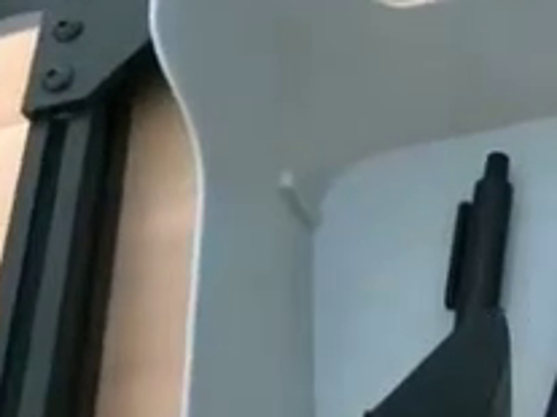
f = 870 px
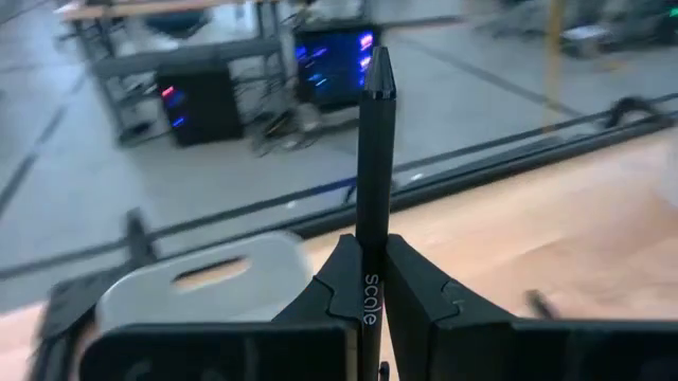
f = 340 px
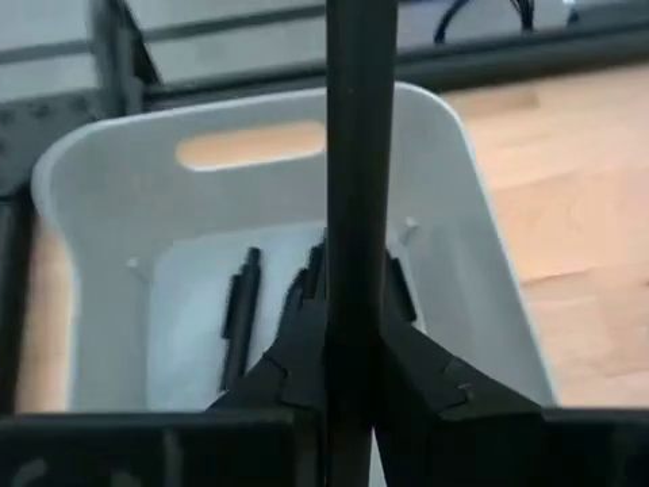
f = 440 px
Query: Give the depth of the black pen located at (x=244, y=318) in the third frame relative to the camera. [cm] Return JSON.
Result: {"result_cm": 19.0}
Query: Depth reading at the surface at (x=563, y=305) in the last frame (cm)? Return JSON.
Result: {"result_cm": 20.0}
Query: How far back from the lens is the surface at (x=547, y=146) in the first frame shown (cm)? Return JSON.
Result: {"result_cm": 22.5}
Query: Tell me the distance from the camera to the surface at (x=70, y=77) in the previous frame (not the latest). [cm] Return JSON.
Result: {"result_cm": 347.3}
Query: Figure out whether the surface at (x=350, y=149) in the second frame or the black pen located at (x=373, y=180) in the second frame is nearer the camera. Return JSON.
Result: {"result": "black pen located at (x=373, y=180) in the second frame"}
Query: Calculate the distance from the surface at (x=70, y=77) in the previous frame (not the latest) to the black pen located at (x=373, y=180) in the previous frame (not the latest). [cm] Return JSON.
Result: {"result_cm": 453.7}
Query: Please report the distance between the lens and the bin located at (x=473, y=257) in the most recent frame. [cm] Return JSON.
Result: {"result_cm": 14.6}
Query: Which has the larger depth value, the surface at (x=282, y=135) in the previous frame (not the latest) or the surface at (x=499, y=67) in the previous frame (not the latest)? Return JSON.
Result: {"result": "surface at (x=499, y=67) in the previous frame (not the latest)"}
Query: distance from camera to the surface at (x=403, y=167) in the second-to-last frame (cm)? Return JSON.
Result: {"result_cm": 203.4}
